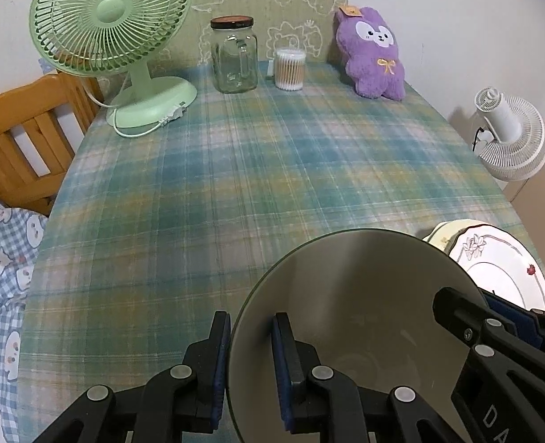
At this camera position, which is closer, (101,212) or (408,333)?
(408,333)

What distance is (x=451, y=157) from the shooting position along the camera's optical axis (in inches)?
15.22

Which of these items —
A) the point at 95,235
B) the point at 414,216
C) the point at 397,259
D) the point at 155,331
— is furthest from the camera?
the point at 414,216

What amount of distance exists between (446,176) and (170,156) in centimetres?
39.8

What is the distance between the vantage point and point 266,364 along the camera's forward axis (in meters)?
0.107

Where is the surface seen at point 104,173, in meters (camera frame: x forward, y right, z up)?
(0.320, -0.226, 0.071)

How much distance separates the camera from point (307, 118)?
16.01 inches

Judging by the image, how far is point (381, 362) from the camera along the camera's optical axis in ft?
0.448

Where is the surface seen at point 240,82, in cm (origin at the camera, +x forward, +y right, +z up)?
(43.6, -5.1, 24.7)

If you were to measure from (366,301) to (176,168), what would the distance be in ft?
0.905

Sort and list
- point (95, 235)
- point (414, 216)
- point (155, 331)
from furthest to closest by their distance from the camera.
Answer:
point (414, 216), point (95, 235), point (155, 331)

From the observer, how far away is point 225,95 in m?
0.451

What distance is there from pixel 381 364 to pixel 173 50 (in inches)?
24.26

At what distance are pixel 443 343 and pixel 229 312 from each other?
167 mm

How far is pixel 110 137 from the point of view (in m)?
0.372

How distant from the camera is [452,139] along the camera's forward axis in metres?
0.426

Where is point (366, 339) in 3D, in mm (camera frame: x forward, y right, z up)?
(142, 56, -67)

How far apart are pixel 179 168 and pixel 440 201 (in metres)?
0.341

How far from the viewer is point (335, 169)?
336mm

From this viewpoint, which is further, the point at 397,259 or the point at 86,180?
the point at 86,180

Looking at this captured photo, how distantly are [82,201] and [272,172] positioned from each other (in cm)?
24.5

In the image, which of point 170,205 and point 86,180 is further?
point 86,180

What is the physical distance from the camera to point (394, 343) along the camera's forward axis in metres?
0.136
